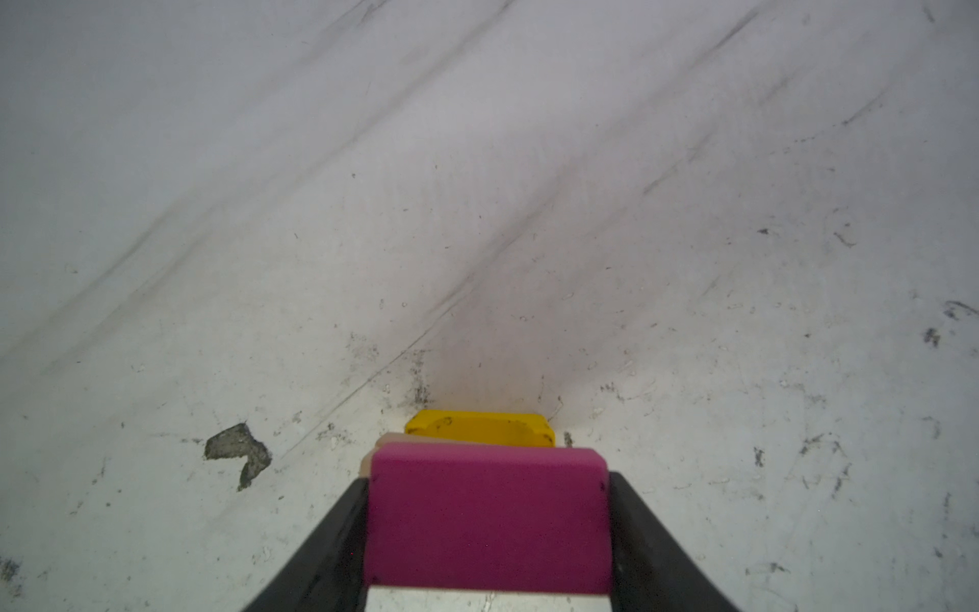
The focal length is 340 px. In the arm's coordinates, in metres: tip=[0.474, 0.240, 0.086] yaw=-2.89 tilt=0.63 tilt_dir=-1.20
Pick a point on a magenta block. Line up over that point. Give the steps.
Magenta block: at (487, 519)
Spot straight below the gripper: (479, 492)
Offset right in the image ≈ 0.002 m
Offset up in the image ≈ -0.003 m
Image right, in the arm's axes = (cos(yaw), sin(yaw)) = (cos(-2.89), sin(-2.89)) = (-0.969, -0.249)
Image up, in the arm's axes = (-sin(yaw), cos(yaw)) = (0.249, -0.969)
Move = offset right * image right + offset up * image up = 0.002 * (-0.969, -0.249) + (-0.003) * (0.249, -0.969) = (-0.003, 0.002) m
Goal = tip + move = (0.474, 0.240) + (-0.003, 0.002) = (0.471, 0.242) m
Distance to move = sqrt((-0.003)^2 + 0.002^2) = 0.004 m
Lined up before moving (within 0.02 m)? 0.004 < 0.02, so yes
